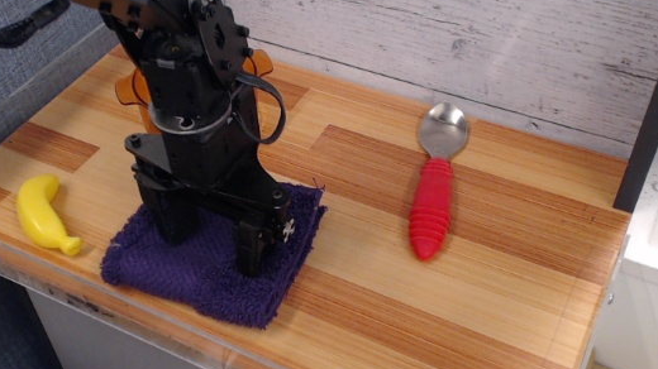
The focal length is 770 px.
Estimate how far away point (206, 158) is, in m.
0.373
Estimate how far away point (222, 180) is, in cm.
39.1
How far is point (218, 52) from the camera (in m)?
0.334
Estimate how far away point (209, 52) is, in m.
0.326
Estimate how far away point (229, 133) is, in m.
0.382
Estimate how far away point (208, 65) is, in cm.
33.1
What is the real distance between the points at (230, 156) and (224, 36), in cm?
7.3
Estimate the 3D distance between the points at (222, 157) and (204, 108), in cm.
3.8
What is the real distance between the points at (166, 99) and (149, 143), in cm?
6.9
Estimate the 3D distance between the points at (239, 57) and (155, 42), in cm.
3.9
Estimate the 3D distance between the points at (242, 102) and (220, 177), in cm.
3.9
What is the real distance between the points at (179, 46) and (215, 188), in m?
0.079
